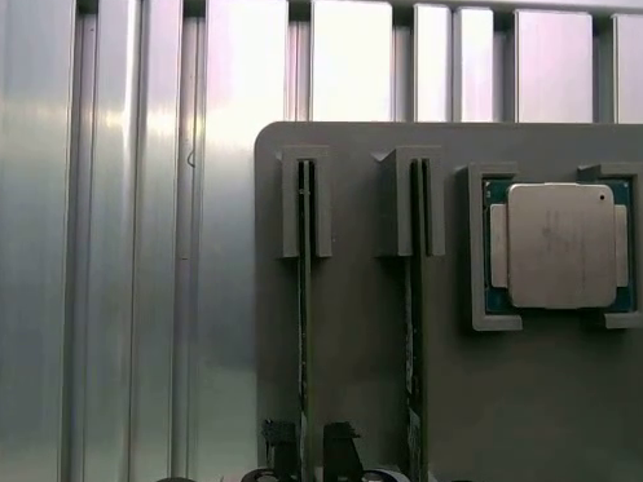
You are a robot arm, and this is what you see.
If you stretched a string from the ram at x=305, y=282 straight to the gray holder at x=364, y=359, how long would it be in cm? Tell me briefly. roughly 4.1 centimeters
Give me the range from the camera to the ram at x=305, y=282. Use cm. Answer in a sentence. Its depth is about 16.2 centimeters.
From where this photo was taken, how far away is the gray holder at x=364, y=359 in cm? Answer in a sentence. That's 18.2 centimeters.
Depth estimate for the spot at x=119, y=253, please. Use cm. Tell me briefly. Depth: 18.2 centimeters.
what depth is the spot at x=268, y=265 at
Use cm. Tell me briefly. Roughly 18.2 centimeters from the viewpoint.
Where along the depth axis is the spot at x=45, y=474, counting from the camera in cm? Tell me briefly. Close to 17.4 centimeters.
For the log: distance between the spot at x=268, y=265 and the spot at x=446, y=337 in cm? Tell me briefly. Estimated: 6.9 centimeters.
